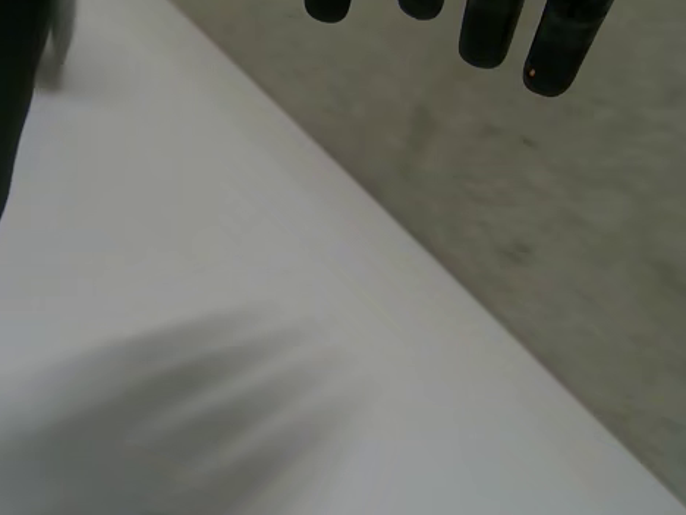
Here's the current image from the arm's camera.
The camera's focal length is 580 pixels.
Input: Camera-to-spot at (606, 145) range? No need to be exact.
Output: 60 centimetres
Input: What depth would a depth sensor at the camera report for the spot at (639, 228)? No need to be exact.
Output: 60 centimetres
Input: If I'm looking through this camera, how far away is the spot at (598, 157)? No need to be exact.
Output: 61 centimetres
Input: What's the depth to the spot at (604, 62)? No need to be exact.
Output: 60 centimetres
